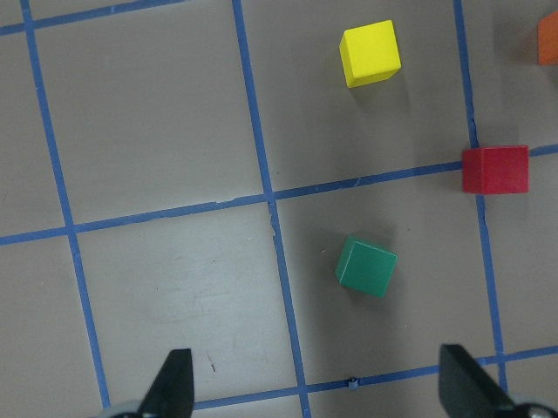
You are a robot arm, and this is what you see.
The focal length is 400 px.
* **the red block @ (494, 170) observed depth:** 42.0 cm.
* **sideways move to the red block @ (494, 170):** Right by 20.7 cm.
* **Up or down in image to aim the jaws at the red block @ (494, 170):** Up.
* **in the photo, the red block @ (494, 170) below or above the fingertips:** Above.
